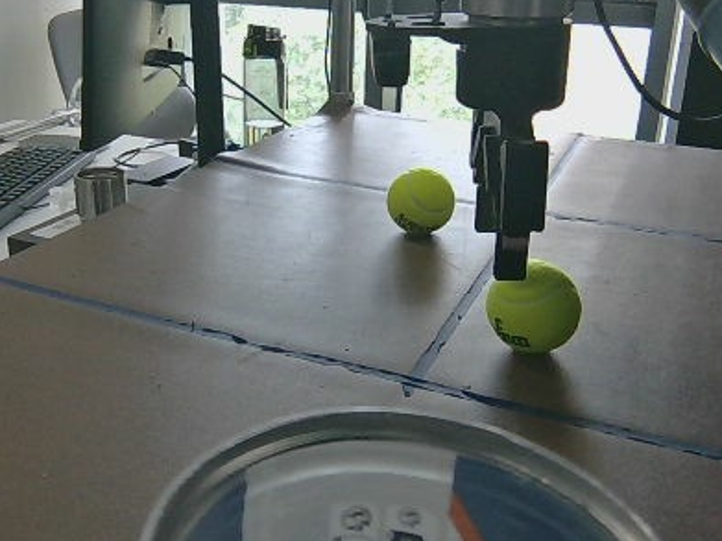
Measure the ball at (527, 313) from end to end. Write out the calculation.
Physical span ≈ 6.4 cm
Opposite edges: (495, 333), (572, 286)
Span in the image = √((572 - 495)² + (333 - 286)²) = 90 px
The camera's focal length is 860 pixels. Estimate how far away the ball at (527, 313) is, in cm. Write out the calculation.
Depth = focal length · physical span / span in the image = 860 · 6.4 / 90 = 61.2 cm
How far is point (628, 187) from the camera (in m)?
1.03
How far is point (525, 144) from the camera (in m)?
0.55
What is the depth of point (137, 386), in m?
0.58
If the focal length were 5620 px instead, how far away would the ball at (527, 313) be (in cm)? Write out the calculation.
Depth = focal length · physical span / span in the image = 5620 · 6.4 / 90 = 399.6 cm
